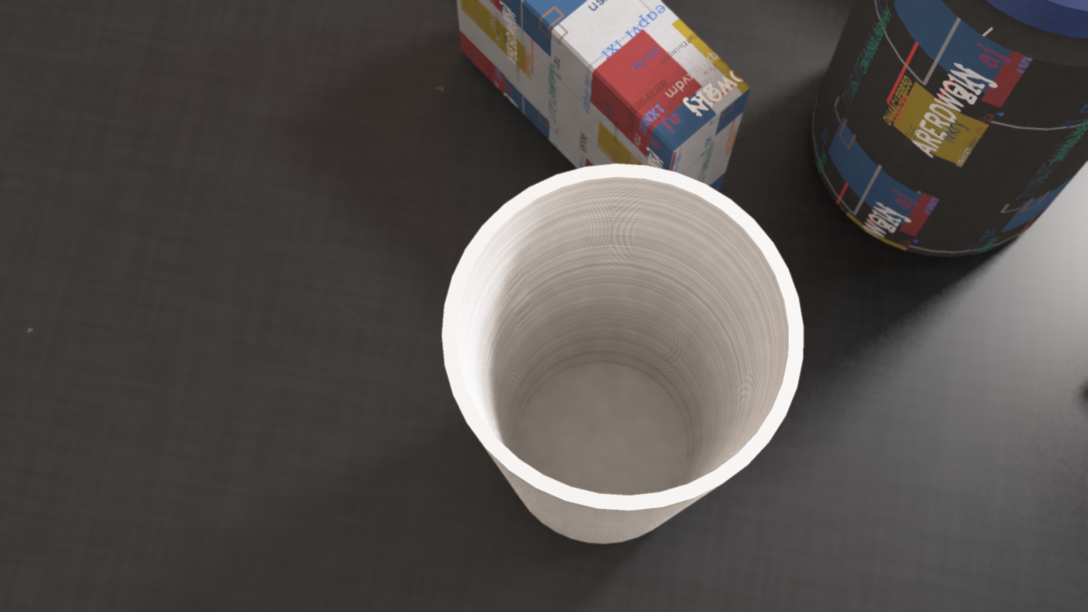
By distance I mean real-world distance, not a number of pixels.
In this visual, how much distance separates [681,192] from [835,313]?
125 mm

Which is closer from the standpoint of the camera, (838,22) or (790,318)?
(790,318)

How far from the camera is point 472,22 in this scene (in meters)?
0.45

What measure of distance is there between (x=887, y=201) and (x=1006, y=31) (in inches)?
3.90

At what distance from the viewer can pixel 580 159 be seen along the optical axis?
18.03 inches

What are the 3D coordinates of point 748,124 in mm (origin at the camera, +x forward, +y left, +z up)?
(471, -60, 54)

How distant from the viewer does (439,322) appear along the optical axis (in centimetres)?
45.2

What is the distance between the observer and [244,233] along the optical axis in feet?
1.51

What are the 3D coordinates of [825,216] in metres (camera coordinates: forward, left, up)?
(0.463, -0.082, 0.026)

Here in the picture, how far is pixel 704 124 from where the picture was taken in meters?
0.40

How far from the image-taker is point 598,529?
380 mm

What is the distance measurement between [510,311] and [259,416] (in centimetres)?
10.0

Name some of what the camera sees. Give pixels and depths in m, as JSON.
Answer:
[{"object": "cup", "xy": [621, 345], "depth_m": 0.432}]

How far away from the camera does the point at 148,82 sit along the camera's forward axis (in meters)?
0.47

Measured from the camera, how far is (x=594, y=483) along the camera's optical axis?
1.425 feet

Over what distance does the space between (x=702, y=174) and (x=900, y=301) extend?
7.2 centimetres

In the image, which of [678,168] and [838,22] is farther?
[838,22]

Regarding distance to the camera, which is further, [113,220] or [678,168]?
[113,220]
